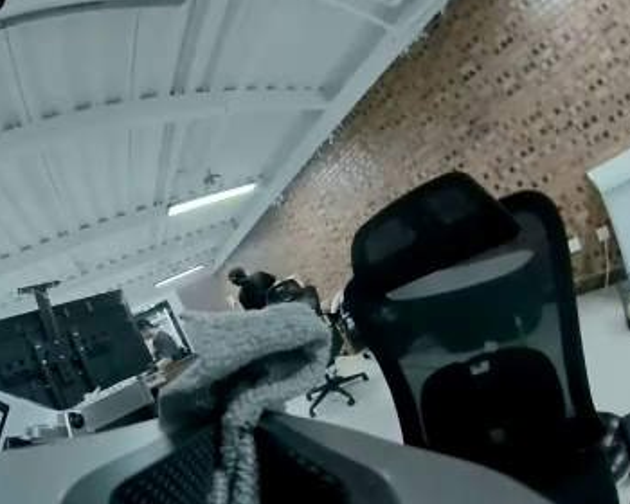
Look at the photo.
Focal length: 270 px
The z-distance from the camera to the chair at [492, 337] is 53 cm.
Along the camera's viewing axis, the point at [377, 108] is 272 cm out.
By my estimate, the point at [324, 171] is 343 cm from the camera.
